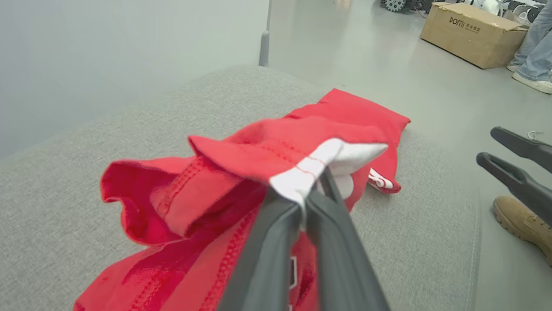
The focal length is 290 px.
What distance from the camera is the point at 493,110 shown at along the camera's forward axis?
146.6 centimetres

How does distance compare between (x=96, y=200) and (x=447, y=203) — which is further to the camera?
(x=447, y=203)

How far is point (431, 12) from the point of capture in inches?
82.26

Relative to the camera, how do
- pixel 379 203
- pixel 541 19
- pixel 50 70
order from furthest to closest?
pixel 541 19, pixel 50 70, pixel 379 203

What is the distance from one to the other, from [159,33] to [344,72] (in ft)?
3.620

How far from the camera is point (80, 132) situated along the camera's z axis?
0.369m

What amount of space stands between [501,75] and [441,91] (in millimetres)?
744

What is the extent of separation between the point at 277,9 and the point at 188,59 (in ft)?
5.651

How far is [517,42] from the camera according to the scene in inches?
74.33

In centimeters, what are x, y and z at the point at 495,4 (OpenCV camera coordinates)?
(234.4, -161.3, 280.2)

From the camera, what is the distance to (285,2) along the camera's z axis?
2.511m

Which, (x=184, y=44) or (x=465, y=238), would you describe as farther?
(x=184, y=44)

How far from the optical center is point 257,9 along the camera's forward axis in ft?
3.321

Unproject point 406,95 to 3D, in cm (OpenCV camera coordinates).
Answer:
(69.1, -31.8, 147.1)

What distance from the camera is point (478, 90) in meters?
1.633

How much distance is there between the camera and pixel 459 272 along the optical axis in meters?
0.304

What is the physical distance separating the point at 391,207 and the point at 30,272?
0.343m

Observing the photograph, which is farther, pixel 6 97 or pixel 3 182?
pixel 6 97

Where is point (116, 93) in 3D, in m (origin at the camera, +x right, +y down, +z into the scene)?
(-0.395, -0.156, 0.730)

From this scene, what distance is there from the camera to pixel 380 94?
144.7 cm

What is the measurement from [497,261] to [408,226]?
0.638 m

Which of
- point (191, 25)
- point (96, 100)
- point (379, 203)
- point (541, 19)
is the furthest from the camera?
point (541, 19)

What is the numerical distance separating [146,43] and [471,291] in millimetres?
811
